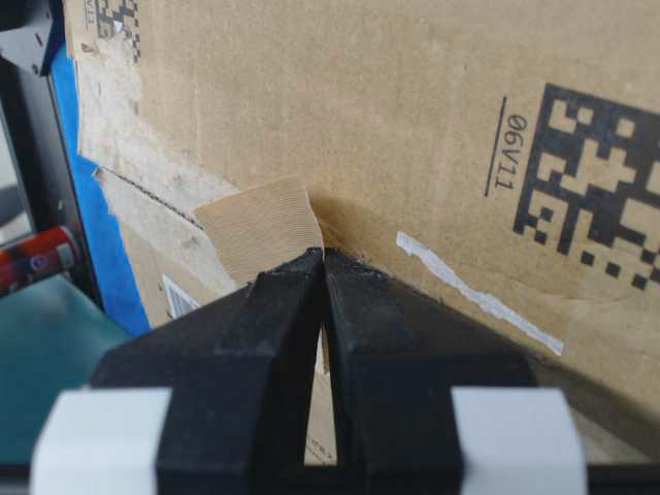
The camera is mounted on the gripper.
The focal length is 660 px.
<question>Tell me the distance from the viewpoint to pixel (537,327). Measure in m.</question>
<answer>It's 0.11 m away.</answer>
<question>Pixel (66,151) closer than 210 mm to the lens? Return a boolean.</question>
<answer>False</answer>
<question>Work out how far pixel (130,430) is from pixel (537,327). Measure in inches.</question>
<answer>3 in or so.</answer>
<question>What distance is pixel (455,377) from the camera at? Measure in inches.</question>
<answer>The depth is 3 in.</answer>
